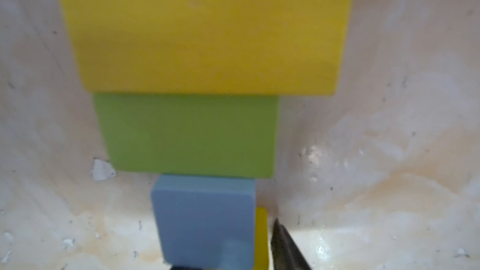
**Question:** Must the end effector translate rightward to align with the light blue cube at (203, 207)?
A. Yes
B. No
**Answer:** B

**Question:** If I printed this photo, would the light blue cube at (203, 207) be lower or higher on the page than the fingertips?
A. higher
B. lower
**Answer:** A

